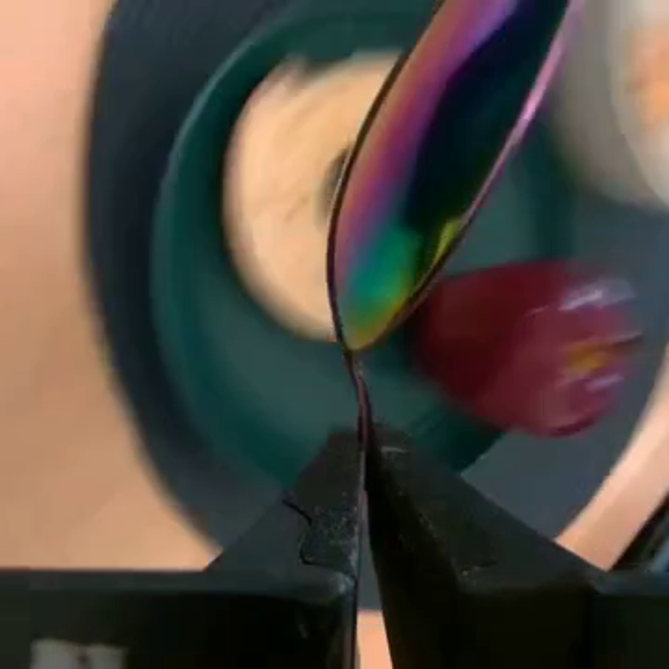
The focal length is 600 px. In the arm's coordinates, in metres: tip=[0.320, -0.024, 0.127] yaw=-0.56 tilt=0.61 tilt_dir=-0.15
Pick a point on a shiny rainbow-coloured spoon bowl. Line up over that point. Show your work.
Shiny rainbow-coloured spoon bowl: at (437, 170)
Where the gripper would land: (131, 356)
Offset right in the picture ≈ 0.009 m
Offset up in the picture ≈ 0.048 m
Picture right, in the arm's axes = (cos(yaw), sin(yaw)) = (cos(-0.56), sin(-0.56)) = (0.847, -0.531)
Picture up, in the arm's axes = (-sin(yaw), cos(yaw)) = (0.531, 0.847)
Move = offset right × picture right + offset up × picture up = 0.009 × (0.847, -0.531) + 0.048 × (0.531, 0.847) = (0.033, 0.036) m
New position = tip + move = (0.320, -0.024) + (0.033, 0.036) = (0.353, 0.012) m
Length of the move = √(0.033² + 0.036²) = 0.049 m
Lined up to begin with (within 0.02 m)? 0.049 ≥ 0.02, so no
